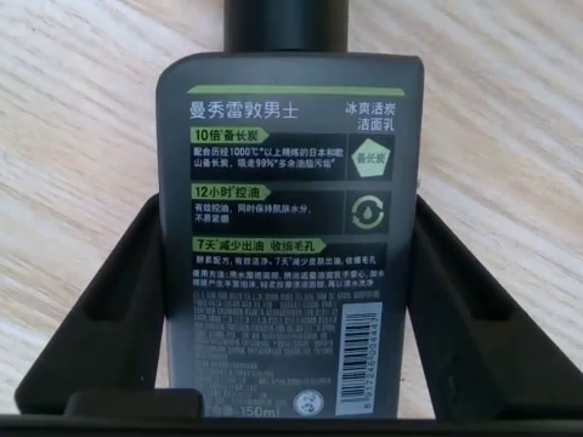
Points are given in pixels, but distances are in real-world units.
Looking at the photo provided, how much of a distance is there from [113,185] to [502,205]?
14.0 cm

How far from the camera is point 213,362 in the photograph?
99mm

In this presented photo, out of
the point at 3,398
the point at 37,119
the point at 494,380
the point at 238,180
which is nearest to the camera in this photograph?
the point at 494,380

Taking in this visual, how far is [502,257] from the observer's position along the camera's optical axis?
0.502 ft

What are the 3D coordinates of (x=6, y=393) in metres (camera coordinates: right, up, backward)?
(-0.122, -0.075, -0.155)

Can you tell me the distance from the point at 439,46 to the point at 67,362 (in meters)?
0.136

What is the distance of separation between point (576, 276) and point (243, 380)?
13.3 centimetres

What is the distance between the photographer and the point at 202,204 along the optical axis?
0.307 ft

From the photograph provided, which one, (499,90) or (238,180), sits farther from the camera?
(499,90)

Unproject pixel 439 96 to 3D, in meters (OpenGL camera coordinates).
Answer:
(0.049, 0.041, -0.136)

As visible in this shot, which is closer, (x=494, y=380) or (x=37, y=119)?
(x=494, y=380)

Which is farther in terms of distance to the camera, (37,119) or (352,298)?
(37,119)

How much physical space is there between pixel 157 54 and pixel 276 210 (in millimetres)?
75

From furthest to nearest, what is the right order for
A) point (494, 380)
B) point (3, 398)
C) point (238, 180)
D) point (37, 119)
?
point (3, 398) → point (37, 119) → point (238, 180) → point (494, 380)

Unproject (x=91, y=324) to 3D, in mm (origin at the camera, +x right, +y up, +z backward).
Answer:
(-39, -21, -73)

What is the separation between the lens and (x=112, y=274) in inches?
3.33

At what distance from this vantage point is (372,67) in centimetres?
8.9

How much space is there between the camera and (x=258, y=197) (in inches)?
3.71

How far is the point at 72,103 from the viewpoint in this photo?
12.9cm

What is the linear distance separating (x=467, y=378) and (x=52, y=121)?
0.144 m

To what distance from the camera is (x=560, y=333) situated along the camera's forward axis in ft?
0.536

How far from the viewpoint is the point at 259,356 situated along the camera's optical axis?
100mm

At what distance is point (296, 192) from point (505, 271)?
10.2 cm
